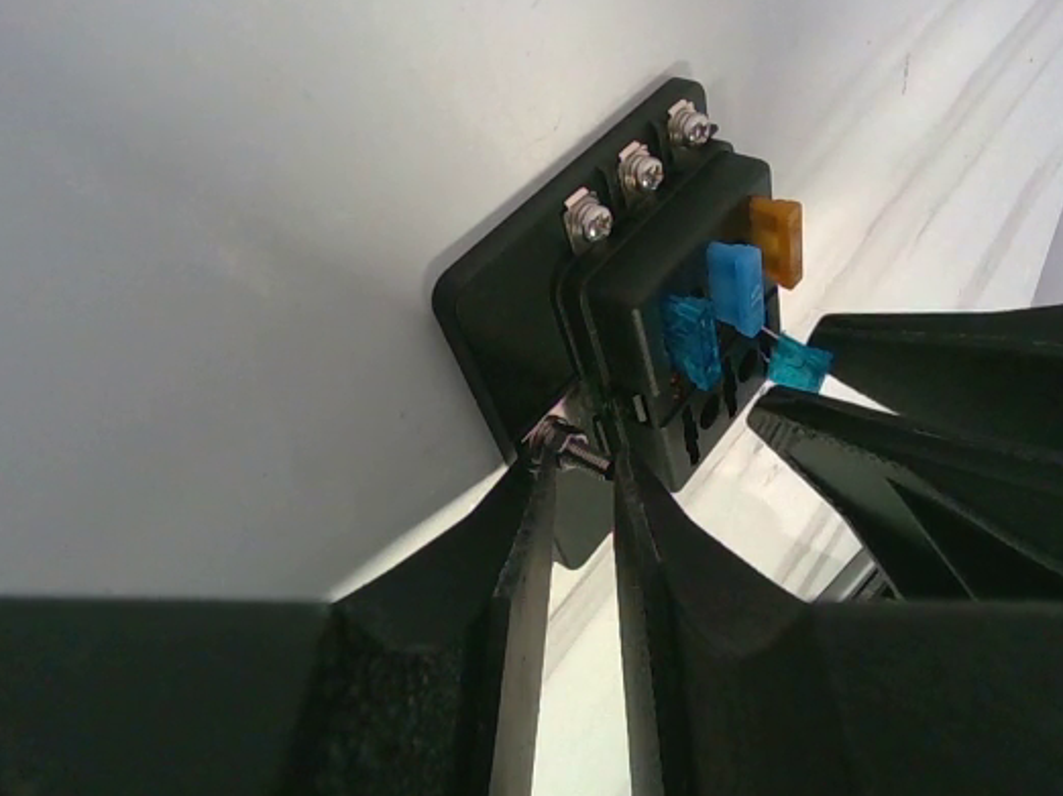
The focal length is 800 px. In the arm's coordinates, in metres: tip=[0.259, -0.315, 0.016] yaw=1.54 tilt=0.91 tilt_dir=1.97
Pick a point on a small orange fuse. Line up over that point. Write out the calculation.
Small orange fuse: pixel (774, 216)
Going straight down, the gripper lands at: (528, 447)
Offset right in the picture ≈ 0.048 m
Offset up in the picture ≈ 0.037 m
Picture right, in the arm's axes = (cos(yaw), sin(yaw)) = (cos(1.54), sin(1.54)) = (0.031, 1.000)
Picture up, in the arm's axes = (-sin(yaw), cos(yaw)) = (-1.000, 0.031)
Move = offset right · picture right + offset up · picture up = 0.048 · (0.031, 1.000) + 0.037 · (-1.000, 0.031) = (-0.036, 0.049) m
New position = tip + move = (0.259, -0.315) + (-0.036, 0.049) = (0.223, -0.266) m
Distance to move = √((-0.036)² + 0.049²) = 0.061 m
Lined up before moving (within 0.02 m)? 0.061 ≥ 0.02, so no
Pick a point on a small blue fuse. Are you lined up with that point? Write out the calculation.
Small blue fuse: pixel (685, 316)
Going straight down, the gripper lands at: (528, 447)
Offset right in the picture ≈ 0.019 m
Offset up in the picture ≈ 0.028 m
Picture right, in the arm's axes = (cos(yaw), sin(yaw)) = (cos(1.54), sin(1.54)) = (0.031, 1.000)
Picture up, in the arm's axes = (-sin(yaw), cos(yaw)) = (-1.000, 0.031)
Move = offset right · picture right + offset up · picture up = 0.019 · (0.031, 1.000) + 0.028 · (-1.000, 0.031) = (-0.027, 0.020) m
New position = tip + move = (0.259, -0.315) + (-0.027, 0.020) = (0.232, -0.295) m
Distance to move = √((-0.027)² + 0.020²) = 0.034 m
Lined up (within 0.02 m)? 0.034 ≥ 0.02, so no
